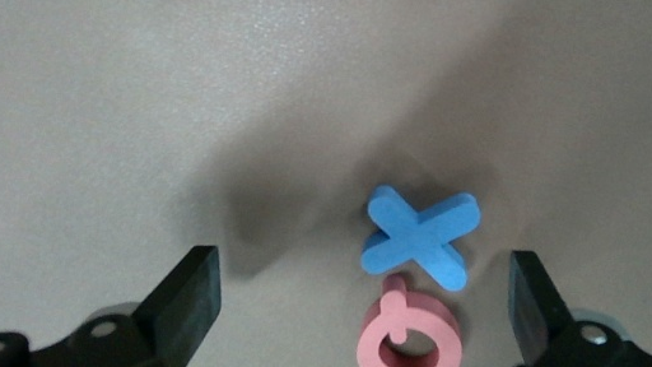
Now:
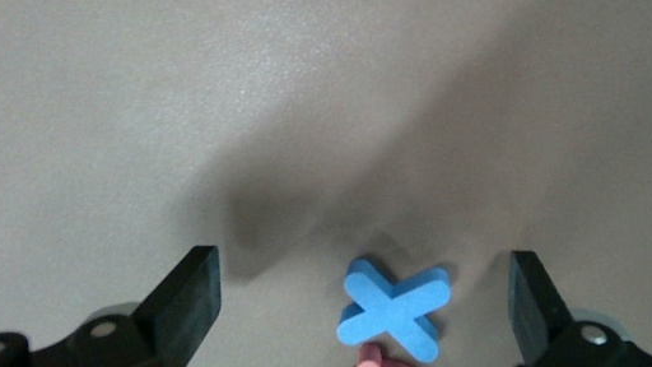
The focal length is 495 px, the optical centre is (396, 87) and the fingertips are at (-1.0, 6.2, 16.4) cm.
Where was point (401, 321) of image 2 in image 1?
[428, 248]
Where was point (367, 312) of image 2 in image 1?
[392, 239]
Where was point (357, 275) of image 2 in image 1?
[381, 200]
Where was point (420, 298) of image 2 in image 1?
[448, 223]
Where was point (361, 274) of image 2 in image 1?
[385, 198]
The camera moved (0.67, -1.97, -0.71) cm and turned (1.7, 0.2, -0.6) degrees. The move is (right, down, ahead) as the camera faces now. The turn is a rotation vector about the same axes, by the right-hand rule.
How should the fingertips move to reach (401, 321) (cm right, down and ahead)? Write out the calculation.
Same point in image 1: (428, 248)
Lens distortion: small
With the camera's turn undone = (428, 248) rotated by (-1.7, -0.2, 0.6) degrees = (425, 265)
Parallax in y = 265 − 321 = -56 px
Pixels from centre = 265 − 87 = 178 px
Depth = (focal length × move down − pixels from centre × move ahead) ÷ parallax = (495 × (-1.97) − 178 × (-0.71)) ÷ (-56) = (-975.15 − (-126.38)) ÷ (-56) = -848.77 ÷ (-56) = 15.2 cm
Right of the camera = (x − centre x) × depth ÷ focal length = (401 − 396) × 15.2 ÷ 495 = 0.2 cm
Down from the camera = (y − centre y) × depth ÷ focal length = (321 − 87) × 15.2 ÷ 495 = 7.2 cm
From the fingertips = (right, down, depth) − fingertips = (0.2, 7.2, 15.2) − (-1.0, 6.2, 16.4) = (1.2, 1.0, -1.2) cm
Between the fingers? yes
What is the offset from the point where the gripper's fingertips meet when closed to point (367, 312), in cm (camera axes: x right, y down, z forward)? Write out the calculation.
Same point in image 1: (392, 239)
Lens distortion: small
With the camera's turn undone = (392, 239) rotated by (-1.7, -0.2, 0.6) degrees = (389, 255)
Parallax in y = 255 − 312 = -57 px
Pixels from centre = 255 − 87 = 168 px
Depth = (focal length × move down − pixels from centre × move ahead) ÷ parallax = (495 × (-1.97) − 168 × (-0.71)) ÷ (-57) = (-975.15 − (-119.28)) ÷ (-57) = -855.87 ÷ (-57) = 15.0 cm
Right of the camera = (x − centre x) × depth ÷ focal length = (367 − 396) × 15.0 ÷ 495 = -0.9 cm
Down from the camera = (y − centre y) × depth ÷ focal length = (312 − 87) × 15.0 ÷ 495 = 6.8 cm
From the fingertips = (right, down, depth) − fingertips = (-0.9, 6.8, 15.0) − (-1.0, 6.2, 16.4) = (0.1, 0.6, -1.4) cm
Between the fingers? yes
